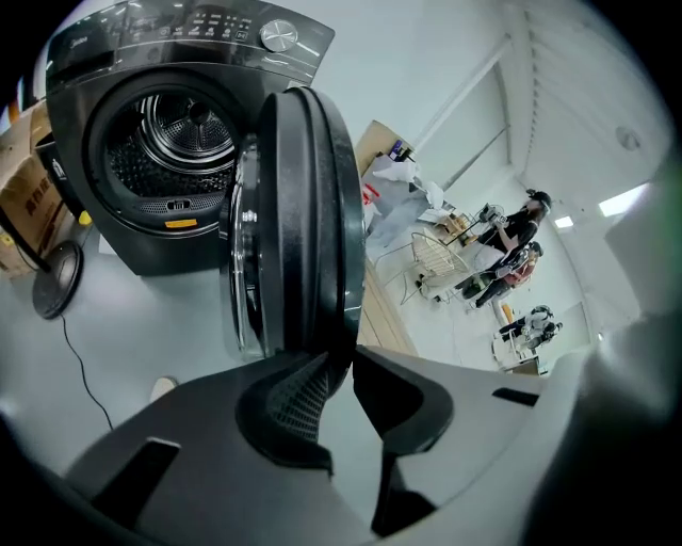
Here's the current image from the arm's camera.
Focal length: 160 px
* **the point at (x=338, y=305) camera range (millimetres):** 93
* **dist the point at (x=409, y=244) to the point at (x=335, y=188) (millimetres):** 2419
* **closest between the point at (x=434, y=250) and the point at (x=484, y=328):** point at (x=434, y=250)
